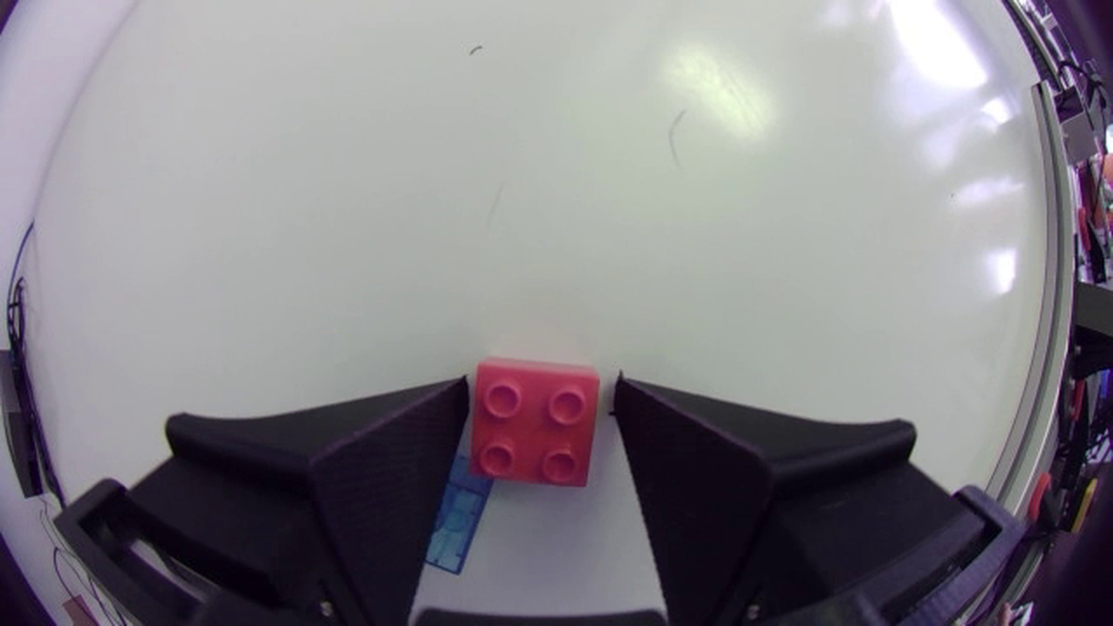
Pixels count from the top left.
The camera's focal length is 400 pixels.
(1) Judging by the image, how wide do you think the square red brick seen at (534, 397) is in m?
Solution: 0.032
